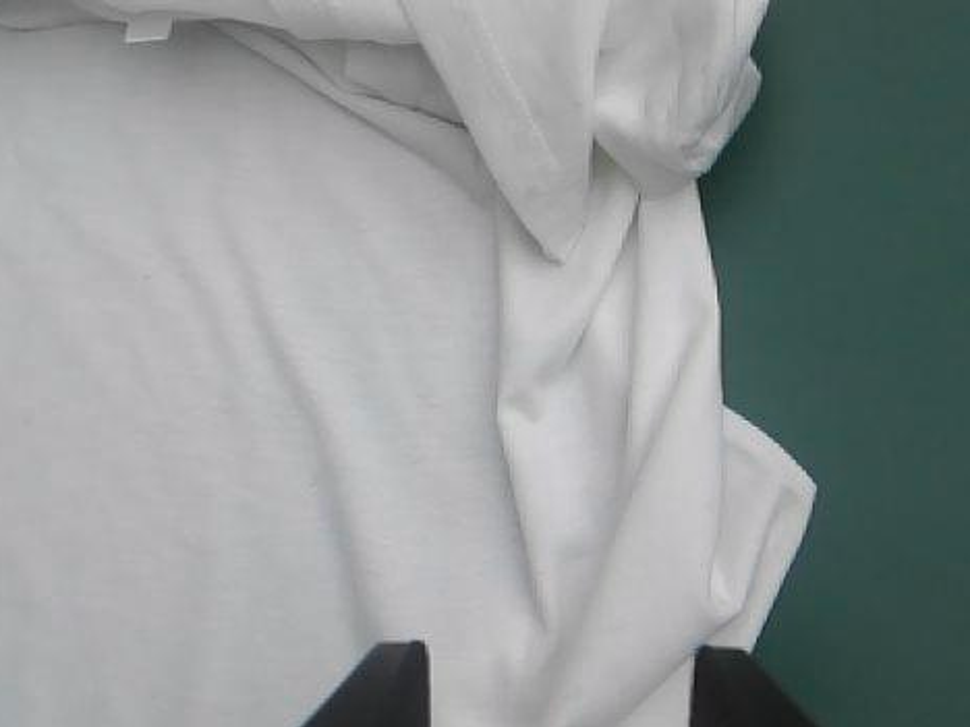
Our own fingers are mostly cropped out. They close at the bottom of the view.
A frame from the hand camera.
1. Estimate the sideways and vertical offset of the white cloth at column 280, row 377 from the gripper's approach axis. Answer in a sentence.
It's 9.7 centimeters left and 3.2 centimeters down.
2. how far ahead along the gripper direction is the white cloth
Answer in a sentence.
The white cloth is 24.6 centimeters ahead.
